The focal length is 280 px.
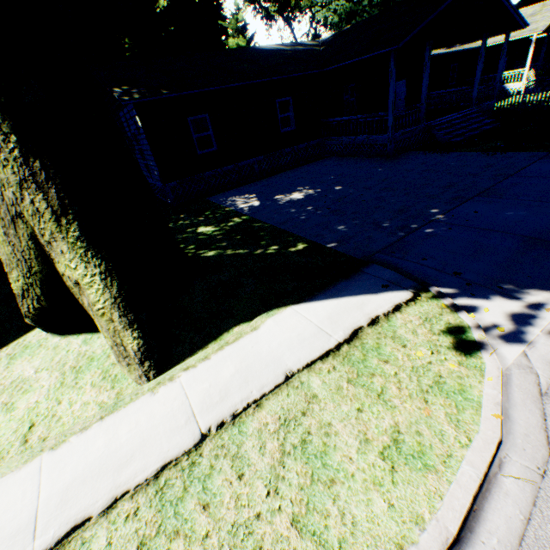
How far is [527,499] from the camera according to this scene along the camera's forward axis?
2.38m

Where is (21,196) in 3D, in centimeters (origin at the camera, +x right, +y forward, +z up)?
(-405, 439, 126)

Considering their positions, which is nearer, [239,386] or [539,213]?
[239,386]

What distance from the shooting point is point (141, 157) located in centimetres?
1509

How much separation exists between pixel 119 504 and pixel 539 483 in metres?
4.02

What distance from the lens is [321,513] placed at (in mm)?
2482

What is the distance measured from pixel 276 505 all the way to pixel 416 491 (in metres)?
1.29

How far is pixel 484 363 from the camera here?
3.43 metres

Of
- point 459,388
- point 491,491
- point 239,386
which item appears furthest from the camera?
point 239,386

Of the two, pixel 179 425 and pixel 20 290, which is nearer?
pixel 179 425

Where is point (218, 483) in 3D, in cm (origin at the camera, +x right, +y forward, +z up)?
(-58, 284, -215)

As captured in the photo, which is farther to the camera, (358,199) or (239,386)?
(358,199)

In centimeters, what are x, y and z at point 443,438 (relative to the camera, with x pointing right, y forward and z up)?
(172, 281, -167)

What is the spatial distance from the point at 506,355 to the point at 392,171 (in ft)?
33.3

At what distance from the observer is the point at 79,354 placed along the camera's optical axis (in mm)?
5191

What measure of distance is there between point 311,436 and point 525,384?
2563 millimetres

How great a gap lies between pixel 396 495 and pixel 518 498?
40.5 inches

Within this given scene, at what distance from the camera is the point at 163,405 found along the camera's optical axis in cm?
378

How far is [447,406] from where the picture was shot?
3068 mm

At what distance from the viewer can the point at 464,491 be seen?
95.8 inches

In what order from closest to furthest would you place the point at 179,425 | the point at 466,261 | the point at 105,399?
the point at 179,425, the point at 105,399, the point at 466,261

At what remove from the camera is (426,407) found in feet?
10.2

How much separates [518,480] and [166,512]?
3.32 metres
